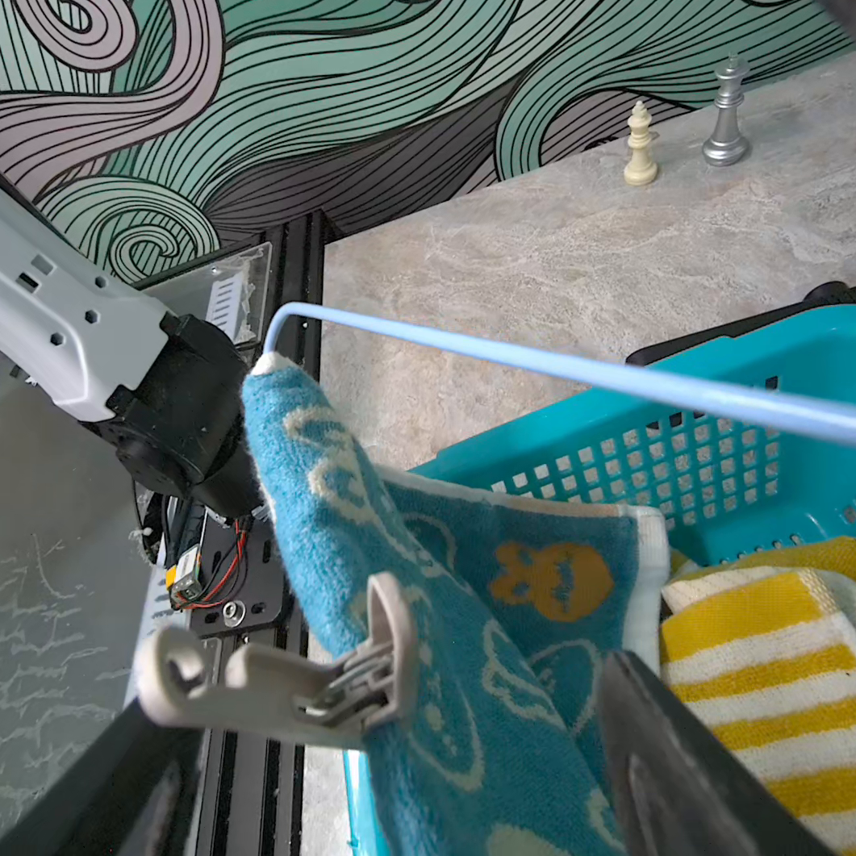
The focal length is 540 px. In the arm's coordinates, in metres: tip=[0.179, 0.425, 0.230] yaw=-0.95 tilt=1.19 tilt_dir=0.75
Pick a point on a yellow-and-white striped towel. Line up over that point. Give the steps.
Yellow-and-white striped towel: at (789, 661)
Where the gripper would land: (531, 801)
Gap right in the image ≈ 0.100 m
Gap up in the image ≈ 0.027 m
Image right, in the arm's axes = (cos(yaw), sin(yaw)) = (cos(-0.95), sin(-0.95)) = (0.582, -0.813)
Image up, in the arm's axes = (-sin(yaw), cos(yaw)) = (0.813, 0.582)
Move = gap right × image right + gap up × image up = 0.100 × (0.582, -0.813) + 0.027 × (0.813, 0.582) = (0.080, -0.066) m
New position = tip + move = (0.179, 0.425) + (0.080, -0.066) = (0.259, 0.359) m
Length of the move = √(0.080² + (-0.066)²) = 0.104 m
Already lined up (within 0.02 m)? 0.104 ≥ 0.02, so no
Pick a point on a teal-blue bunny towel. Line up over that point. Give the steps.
Teal-blue bunny towel: at (437, 525)
Where the gripper would land: (531, 801)
Gap right in the image ≈ -0.014 m
Gap up in the image ≈ 0.083 m
Image right, in the arm's axes = (cos(yaw), sin(yaw)) = (cos(-0.95), sin(-0.95)) = (0.582, -0.813)
Image up, in the arm's axes = (-sin(yaw), cos(yaw)) = (0.813, 0.582)
Move = gap right × image right + gap up × image up = -0.014 × (0.582, -0.813) + 0.083 × (0.813, 0.582) = (0.059, 0.060) m
New position = tip + move = (0.179, 0.425) + (0.059, 0.060) = (0.238, 0.485) m
Length of the move = √(0.059² + 0.060²) = 0.084 m
Already lined up (within 0.02 m)? 0.084 ≥ 0.02, so no
